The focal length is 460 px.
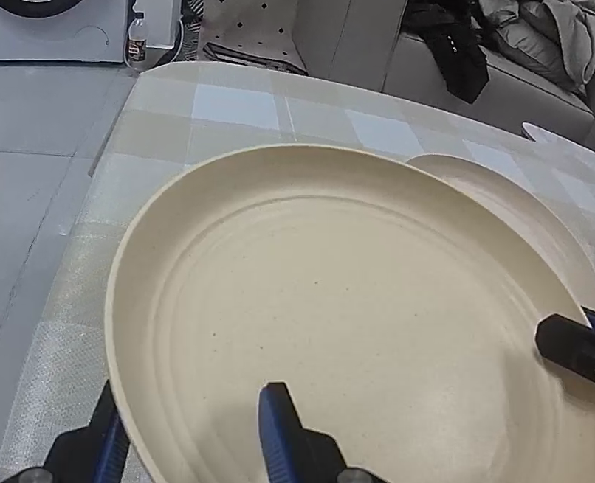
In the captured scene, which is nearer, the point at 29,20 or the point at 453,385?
the point at 453,385

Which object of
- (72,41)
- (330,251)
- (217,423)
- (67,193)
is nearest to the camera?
(217,423)

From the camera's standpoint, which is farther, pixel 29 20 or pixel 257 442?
pixel 29 20

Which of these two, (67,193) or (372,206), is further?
(67,193)

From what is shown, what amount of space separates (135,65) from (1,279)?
137.1cm

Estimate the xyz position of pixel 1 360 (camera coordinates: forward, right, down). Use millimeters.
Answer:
(760, -602, 241)

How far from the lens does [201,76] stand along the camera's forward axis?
1.693 ft

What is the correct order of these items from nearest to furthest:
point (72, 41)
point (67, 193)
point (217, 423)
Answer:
point (217, 423) → point (67, 193) → point (72, 41)

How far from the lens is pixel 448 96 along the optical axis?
1946 mm

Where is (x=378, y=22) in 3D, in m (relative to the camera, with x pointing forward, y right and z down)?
(1.704, 0.373, -0.902)

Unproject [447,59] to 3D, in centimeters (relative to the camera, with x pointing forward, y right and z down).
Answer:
(180.1, 69.1, -79.4)

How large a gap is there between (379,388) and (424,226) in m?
0.098

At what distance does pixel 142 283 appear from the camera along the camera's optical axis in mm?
151

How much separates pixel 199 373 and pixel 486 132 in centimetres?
65.3

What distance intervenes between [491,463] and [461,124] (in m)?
0.582

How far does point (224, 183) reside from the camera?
7.65 inches

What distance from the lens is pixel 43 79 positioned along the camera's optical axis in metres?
1.735

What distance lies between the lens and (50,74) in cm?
177.6

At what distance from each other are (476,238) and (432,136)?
1.200 feet

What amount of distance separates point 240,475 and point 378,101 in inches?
22.17

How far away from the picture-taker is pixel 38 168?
1.261 m

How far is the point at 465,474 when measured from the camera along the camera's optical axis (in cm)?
15.6

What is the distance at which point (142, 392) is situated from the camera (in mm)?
126
